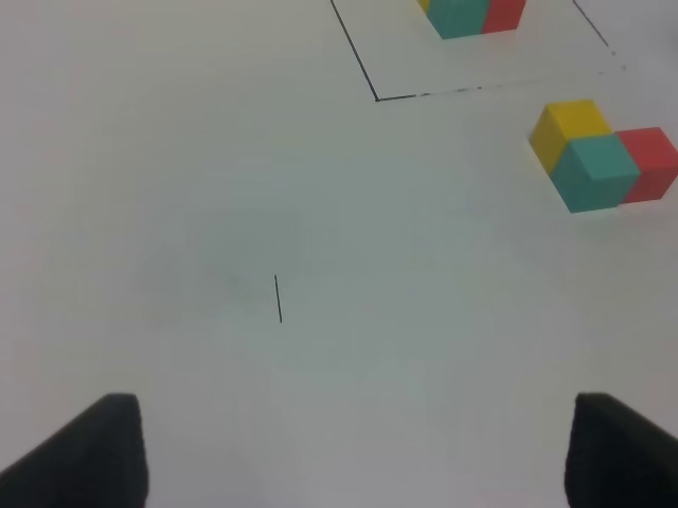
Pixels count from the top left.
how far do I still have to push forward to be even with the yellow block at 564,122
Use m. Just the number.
0.382
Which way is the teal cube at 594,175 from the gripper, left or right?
right
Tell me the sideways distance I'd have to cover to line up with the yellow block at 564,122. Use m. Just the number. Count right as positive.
0.163
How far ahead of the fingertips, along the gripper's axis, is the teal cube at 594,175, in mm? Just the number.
340
